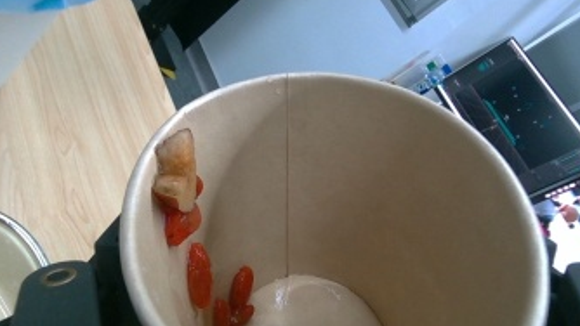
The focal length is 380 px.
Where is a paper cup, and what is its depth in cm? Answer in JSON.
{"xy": [363, 196], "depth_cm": 12.5}
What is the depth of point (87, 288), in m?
0.06
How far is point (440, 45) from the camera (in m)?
1.34
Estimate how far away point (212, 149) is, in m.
0.10
